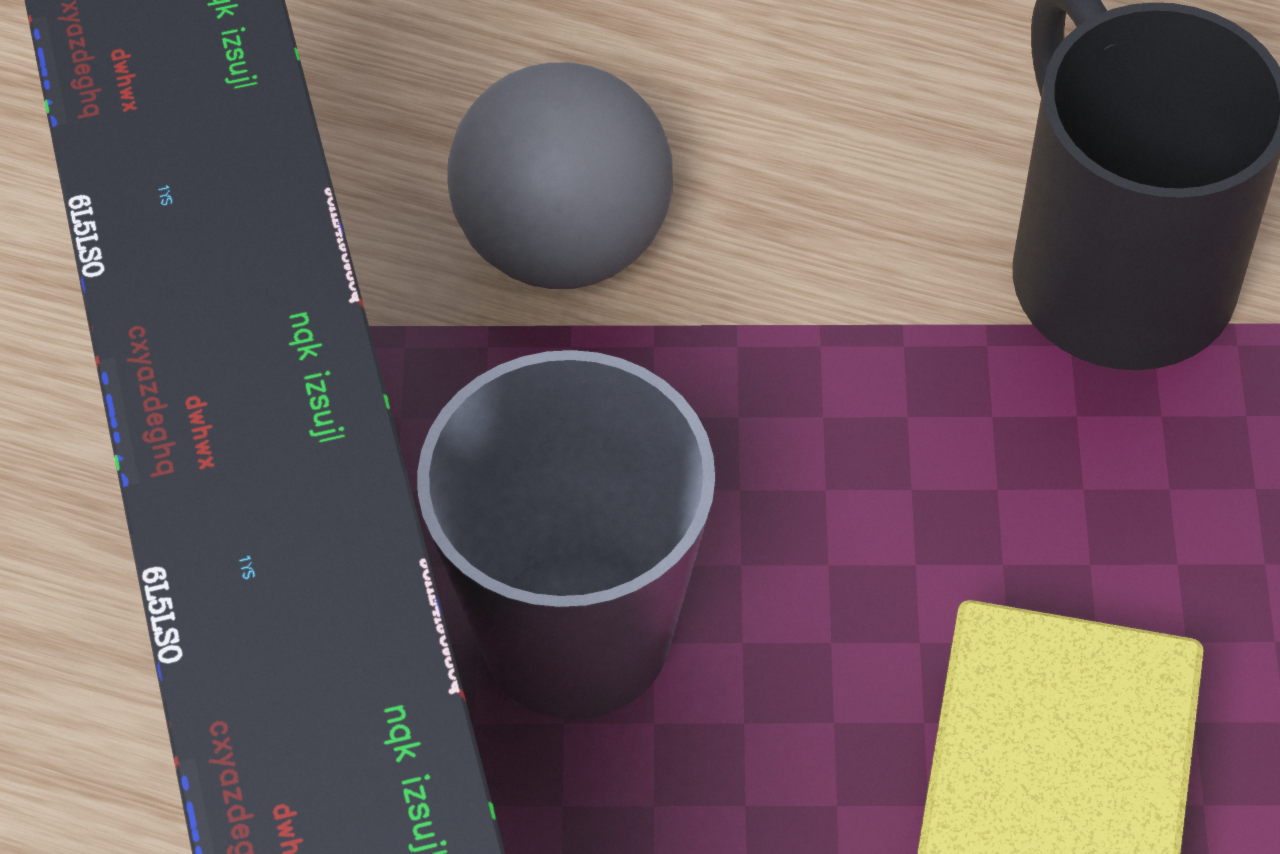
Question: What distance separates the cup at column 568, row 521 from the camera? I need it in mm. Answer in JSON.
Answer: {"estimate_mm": 806}

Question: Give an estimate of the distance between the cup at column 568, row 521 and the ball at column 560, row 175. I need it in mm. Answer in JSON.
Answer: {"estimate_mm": 99}

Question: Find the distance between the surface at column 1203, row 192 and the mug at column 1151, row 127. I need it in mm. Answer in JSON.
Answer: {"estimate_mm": 82}

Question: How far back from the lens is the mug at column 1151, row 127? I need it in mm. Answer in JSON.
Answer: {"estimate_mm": 858}

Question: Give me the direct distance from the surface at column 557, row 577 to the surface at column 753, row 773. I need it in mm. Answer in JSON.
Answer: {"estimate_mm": 80}

